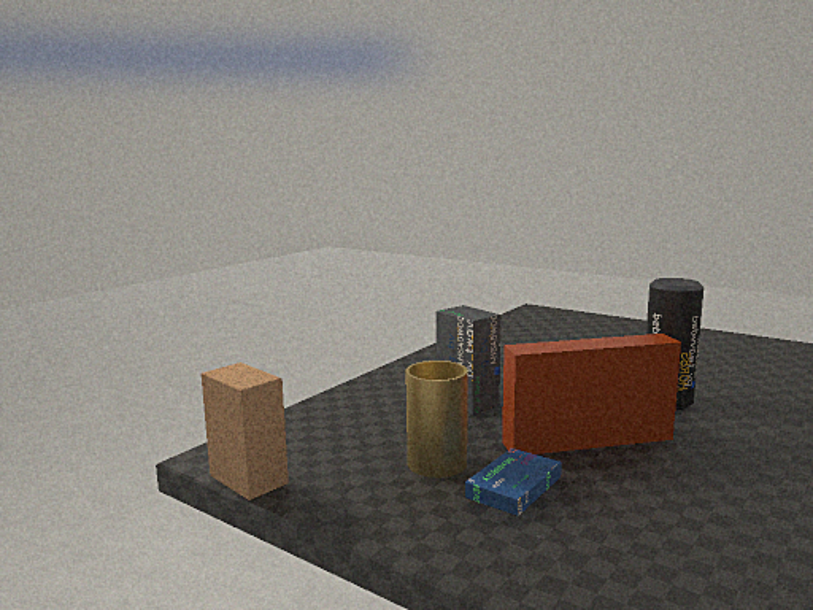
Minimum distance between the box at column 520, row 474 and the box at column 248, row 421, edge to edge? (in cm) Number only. 15.0
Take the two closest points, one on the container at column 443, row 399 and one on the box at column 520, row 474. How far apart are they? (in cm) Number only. 2.6
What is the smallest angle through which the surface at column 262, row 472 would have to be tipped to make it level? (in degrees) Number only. 90
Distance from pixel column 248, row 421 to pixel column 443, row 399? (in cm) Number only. 15.9
